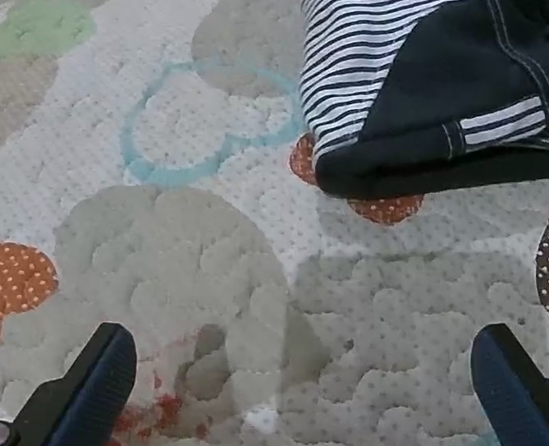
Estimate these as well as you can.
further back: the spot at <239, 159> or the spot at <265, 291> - the spot at <239, 159>
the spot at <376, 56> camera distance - 20.9 cm
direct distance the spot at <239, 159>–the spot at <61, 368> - 11.5 cm
